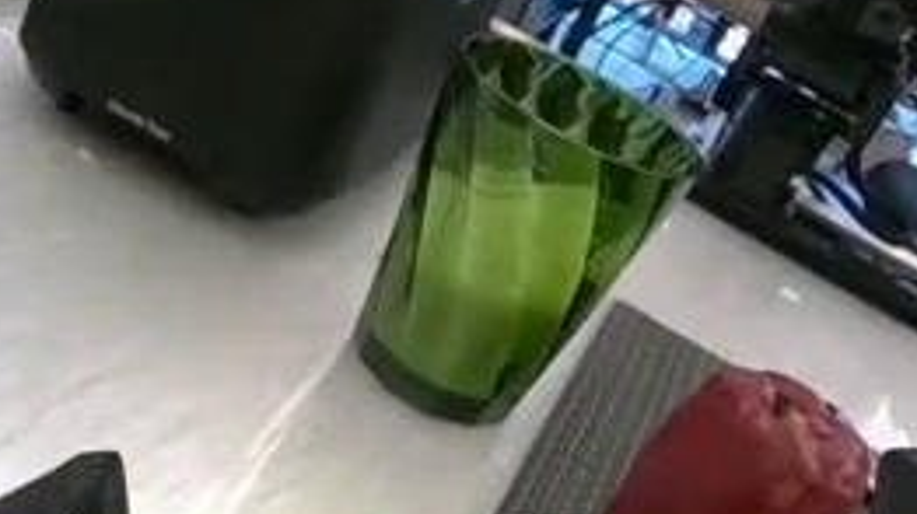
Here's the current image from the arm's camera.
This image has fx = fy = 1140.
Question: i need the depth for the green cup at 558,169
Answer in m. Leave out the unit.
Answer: 0.350

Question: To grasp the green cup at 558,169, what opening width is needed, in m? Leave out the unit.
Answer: 0.075

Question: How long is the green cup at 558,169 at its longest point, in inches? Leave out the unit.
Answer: 5.2

